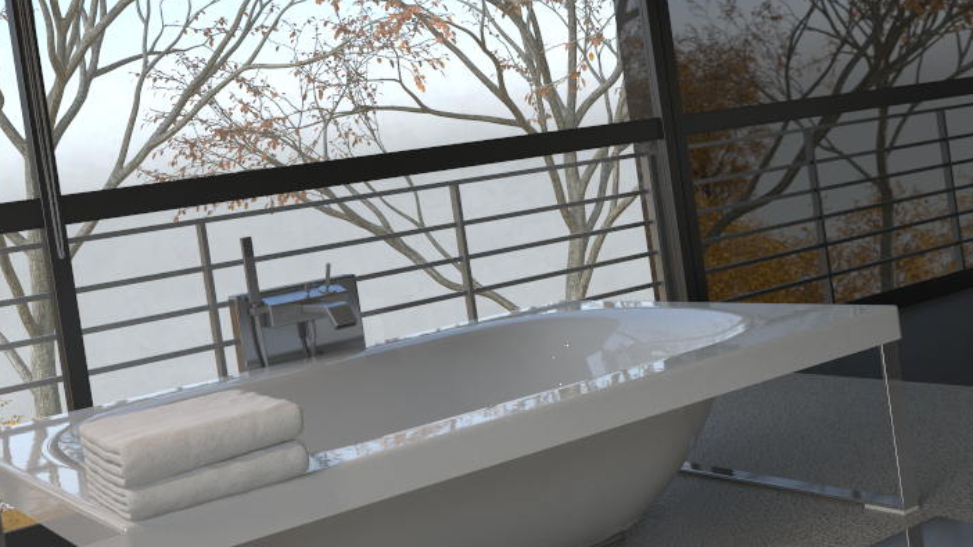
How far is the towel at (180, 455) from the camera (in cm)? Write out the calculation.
Edge pixels: (85, 477), (302, 428)
Physical size ~ 38.9 cm
Apparent size = sqrt((302 - 85)**2 + (477 - 428)**2) = 222 px
Focal length ~ 1230 px
Distance = focal length * physical size / apparent size = 1230 * 38.9 / 222 = 215.5 cm
